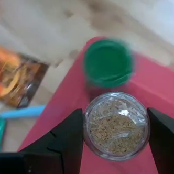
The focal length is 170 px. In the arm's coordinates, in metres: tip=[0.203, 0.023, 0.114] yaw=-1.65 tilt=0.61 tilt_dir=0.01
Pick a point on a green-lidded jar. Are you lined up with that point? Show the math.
Green-lidded jar: pixel (108, 62)
Going straight down, the gripper lands at: (118, 117)
Gap right in the image ≈ -0.007 m
Gap up in the image ≈ 0.048 m
Image right, in the arm's axes = (cos(yaw), sin(yaw)) = (cos(-1.65), sin(-1.65)) = (-0.079, -0.997)
Image up, in the arm's axes = (-sin(yaw), cos(yaw)) = (0.997, -0.079)
Move = gap right * image right + gap up * image up = -0.007 * (-0.079, -0.997) + 0.048 * (0.997, -0.079) = (0.048, 0.003) m
New position = tip + move = (0.203, 0.023) + (0.048, 0.003) = (0.251, 0.026) m
Length of the move = sqrt(0.048^2 + 0.003^2) = 0.048 m
Lined up (within 0.02 m)? 0.048 >= 0.02, so no
